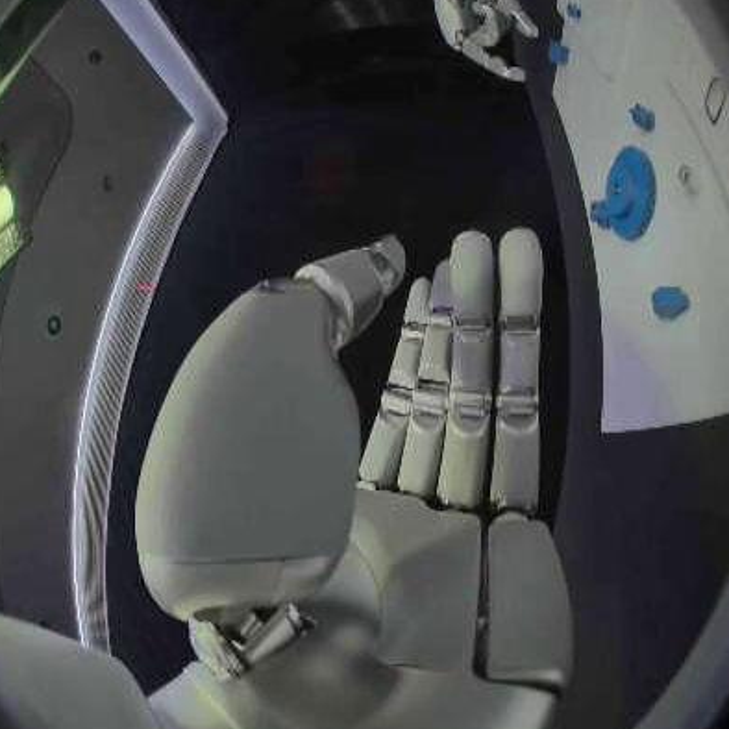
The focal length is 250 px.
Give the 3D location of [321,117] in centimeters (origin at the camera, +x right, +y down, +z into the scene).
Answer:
(-19.6, -93.8, 95.4)

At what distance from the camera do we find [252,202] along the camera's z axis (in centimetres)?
98.3

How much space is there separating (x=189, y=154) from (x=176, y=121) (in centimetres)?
23.4

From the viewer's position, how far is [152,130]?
91.9cm

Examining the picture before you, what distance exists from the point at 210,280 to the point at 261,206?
35.1 centimetres

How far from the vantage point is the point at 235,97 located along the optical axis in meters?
1.237

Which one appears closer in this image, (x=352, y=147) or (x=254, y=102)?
(x=352, y=147)

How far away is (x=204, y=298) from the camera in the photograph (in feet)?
3.084

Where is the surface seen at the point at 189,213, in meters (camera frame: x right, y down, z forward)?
(-1.049, -0.715, 1.173)

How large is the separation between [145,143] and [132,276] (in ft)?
2.289

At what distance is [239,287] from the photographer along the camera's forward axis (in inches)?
35.01

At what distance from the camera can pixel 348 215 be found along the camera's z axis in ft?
2.613

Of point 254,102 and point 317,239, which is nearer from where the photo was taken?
point 317,239

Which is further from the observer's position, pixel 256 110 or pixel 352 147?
pixel 256 110

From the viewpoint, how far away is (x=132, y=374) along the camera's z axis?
3.200ft

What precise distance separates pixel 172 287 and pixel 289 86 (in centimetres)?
118.1

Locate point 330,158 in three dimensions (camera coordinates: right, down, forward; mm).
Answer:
(-133, -670, 879)

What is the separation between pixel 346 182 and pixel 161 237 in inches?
44.14

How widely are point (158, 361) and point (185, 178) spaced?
0.979 metres

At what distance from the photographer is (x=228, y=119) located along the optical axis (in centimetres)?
135.3

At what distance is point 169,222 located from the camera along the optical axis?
1102 millimetres
